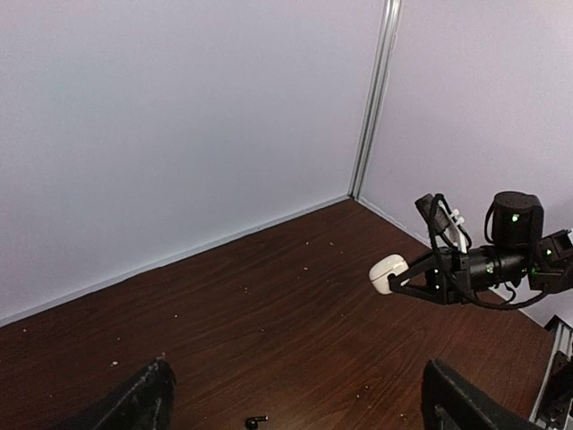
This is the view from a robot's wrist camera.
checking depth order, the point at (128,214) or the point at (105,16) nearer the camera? The point at (105,16).
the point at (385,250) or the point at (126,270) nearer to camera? The point at (126,270).
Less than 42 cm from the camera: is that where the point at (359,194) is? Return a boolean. False
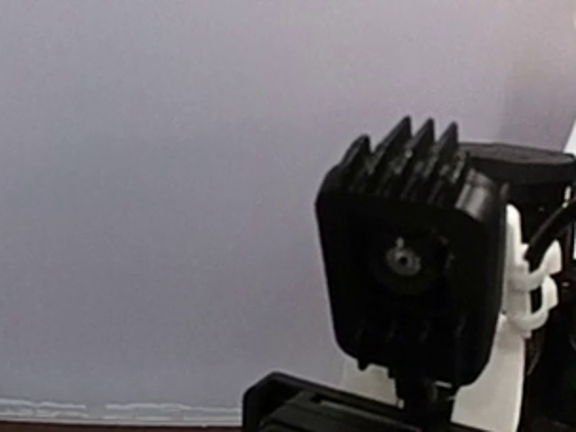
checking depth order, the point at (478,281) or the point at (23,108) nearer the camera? The point at (478,281).
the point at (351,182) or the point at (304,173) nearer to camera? The point at (351,182).
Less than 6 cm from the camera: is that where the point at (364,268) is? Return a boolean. False
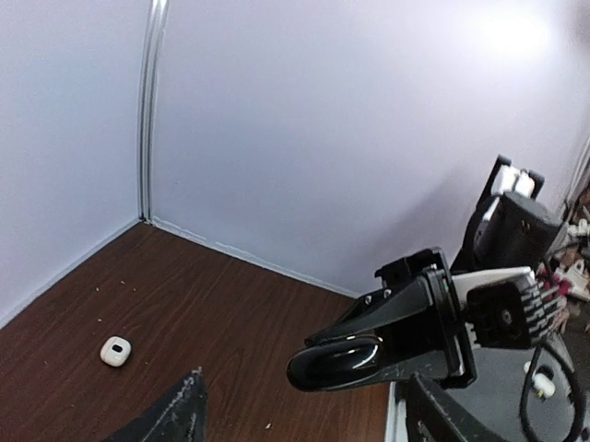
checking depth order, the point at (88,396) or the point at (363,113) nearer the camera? The point at (88,396).
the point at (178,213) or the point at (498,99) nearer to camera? The point at (498,99).
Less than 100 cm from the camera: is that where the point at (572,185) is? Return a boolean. True
